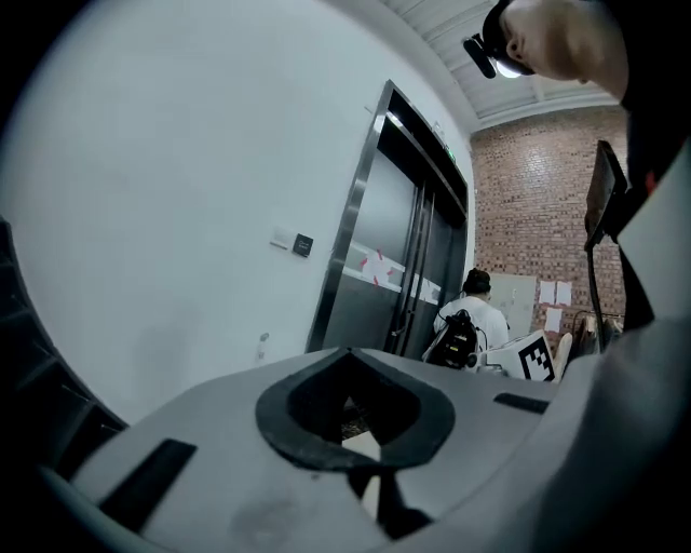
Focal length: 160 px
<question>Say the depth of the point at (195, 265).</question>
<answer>approx. 0.50 metres</answer>
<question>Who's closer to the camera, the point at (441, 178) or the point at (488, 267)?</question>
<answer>the point at (441, 178)</answer>
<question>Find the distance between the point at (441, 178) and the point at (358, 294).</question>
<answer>approx. 1.62 metres</answer>
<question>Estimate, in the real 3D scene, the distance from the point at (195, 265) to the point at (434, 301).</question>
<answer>approx. 2.32 metres</answer>
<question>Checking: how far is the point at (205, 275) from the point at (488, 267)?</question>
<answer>approx. 3.41 metres</answer>
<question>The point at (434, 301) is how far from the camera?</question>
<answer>approx. 1.98 metres</answer>
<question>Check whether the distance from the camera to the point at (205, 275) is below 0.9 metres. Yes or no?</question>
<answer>yes</answer>
